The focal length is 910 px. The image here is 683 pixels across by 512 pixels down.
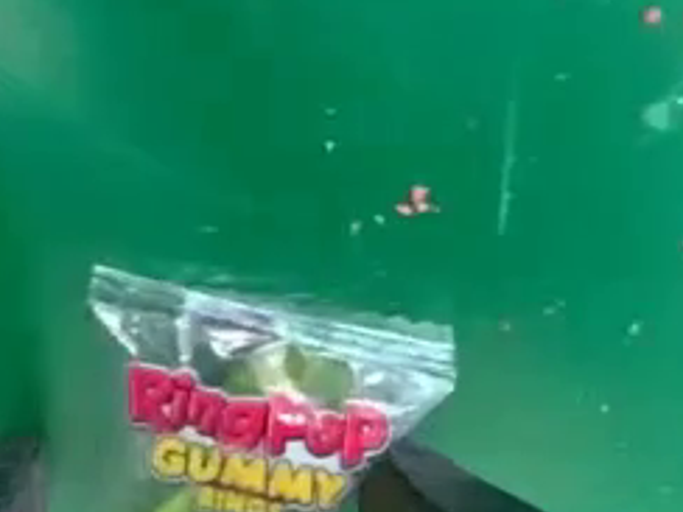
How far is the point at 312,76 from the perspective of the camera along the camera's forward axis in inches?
3.56

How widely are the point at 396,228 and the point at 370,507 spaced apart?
31mm

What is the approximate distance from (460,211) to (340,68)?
0.02 metres

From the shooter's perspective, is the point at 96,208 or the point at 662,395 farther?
the point at 662,395

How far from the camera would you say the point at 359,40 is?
9.0 cm

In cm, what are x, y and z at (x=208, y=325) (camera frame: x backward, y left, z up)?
(-9.6, 1.4, -0.7)

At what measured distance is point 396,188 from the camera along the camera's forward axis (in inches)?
3.81

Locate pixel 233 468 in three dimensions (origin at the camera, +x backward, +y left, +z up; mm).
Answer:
(-96, 11, -23)

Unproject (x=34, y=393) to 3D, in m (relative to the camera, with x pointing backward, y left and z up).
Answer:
(-0.097, 0.034, -0.015)

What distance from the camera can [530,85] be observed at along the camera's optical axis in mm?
96

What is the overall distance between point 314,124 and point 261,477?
0.04 m

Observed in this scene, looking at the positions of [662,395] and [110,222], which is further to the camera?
[662,395]

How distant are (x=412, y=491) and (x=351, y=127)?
3.6 centimetres

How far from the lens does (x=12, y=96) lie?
0.276 ft

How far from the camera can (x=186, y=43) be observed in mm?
87

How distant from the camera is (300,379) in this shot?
3.83 inches

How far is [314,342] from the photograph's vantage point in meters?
0.10

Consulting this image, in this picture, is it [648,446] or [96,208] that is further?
[648,446]

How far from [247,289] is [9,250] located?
0.083ft

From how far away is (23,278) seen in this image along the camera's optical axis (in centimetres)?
9.2

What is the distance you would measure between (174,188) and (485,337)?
0.126 feet
